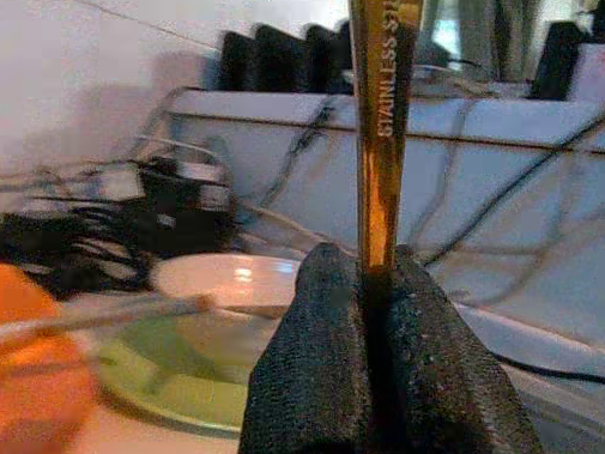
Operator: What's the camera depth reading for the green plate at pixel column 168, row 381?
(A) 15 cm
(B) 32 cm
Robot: B
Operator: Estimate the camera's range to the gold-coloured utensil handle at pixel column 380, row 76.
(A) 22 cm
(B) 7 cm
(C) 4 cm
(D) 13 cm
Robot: B
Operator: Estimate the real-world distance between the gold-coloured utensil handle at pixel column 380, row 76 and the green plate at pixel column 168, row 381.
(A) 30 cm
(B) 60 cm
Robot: A
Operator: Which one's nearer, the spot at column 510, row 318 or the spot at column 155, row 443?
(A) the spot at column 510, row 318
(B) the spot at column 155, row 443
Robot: B
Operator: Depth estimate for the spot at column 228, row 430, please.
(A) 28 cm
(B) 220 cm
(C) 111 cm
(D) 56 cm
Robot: A
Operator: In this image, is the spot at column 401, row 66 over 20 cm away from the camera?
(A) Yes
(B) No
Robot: B
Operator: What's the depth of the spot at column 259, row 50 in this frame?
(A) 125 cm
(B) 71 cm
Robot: B
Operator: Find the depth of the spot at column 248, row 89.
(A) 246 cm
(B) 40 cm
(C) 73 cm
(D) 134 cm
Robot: C
